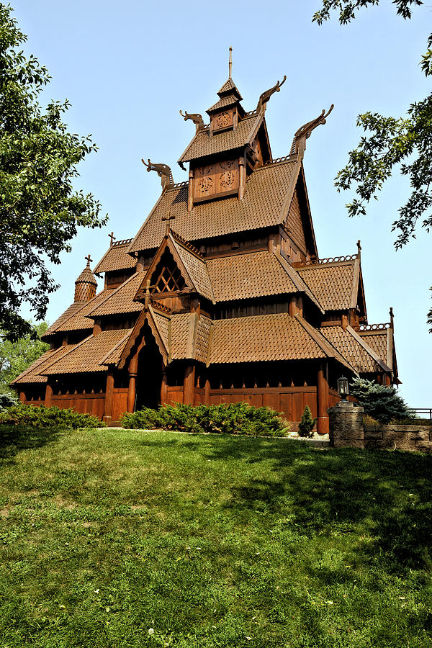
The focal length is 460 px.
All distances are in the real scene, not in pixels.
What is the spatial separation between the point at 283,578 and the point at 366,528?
215 centimetres

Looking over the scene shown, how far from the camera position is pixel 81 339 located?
32156 millimetres

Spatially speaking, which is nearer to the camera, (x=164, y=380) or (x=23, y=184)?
(x=23, y=184)

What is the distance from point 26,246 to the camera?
49.9ft

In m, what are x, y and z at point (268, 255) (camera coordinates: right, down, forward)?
(2.87, -3.78, 25.20)

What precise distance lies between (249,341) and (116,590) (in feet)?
53.9

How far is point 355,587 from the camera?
632 cm

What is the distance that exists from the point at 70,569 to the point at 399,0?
1418 cm

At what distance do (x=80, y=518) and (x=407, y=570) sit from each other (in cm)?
573

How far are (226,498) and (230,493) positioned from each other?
10.9 inches

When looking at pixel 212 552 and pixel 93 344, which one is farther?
pixel 93 344

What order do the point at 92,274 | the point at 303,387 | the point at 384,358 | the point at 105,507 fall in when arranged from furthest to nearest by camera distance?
the point at 92,274 → the point at 384,358 → the point at 303,387 → the point at 105,507

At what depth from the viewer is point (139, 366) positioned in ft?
79.8

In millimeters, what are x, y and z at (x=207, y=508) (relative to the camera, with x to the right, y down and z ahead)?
(-163, 3638, 9031)

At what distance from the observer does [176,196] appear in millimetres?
32469

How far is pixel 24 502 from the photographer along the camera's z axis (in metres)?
9.43

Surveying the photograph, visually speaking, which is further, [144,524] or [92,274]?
[92,274]

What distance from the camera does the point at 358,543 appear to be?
750 cm

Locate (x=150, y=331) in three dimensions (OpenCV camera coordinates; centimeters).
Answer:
(-318, 37, 2234)

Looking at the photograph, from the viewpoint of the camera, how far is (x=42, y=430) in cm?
1730

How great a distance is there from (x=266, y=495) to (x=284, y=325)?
13.2m

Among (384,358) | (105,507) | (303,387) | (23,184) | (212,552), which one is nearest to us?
(212,552)

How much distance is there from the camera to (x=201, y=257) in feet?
88.5
